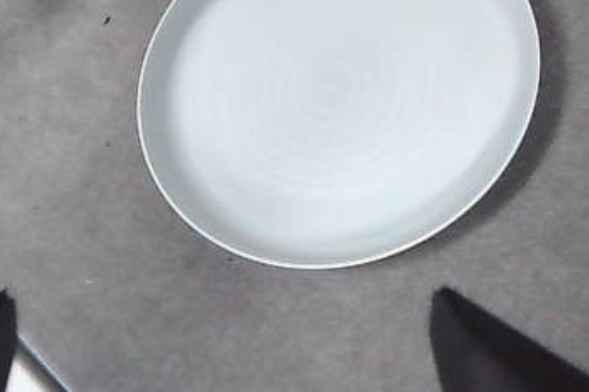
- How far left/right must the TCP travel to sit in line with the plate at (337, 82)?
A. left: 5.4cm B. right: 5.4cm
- B.
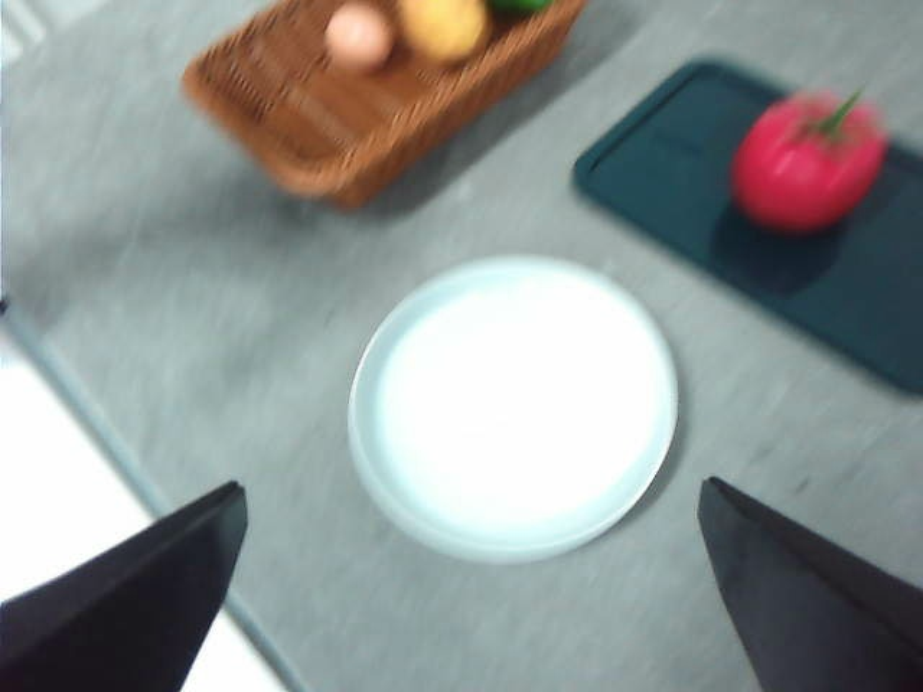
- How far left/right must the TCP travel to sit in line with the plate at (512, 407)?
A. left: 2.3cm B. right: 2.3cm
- B.
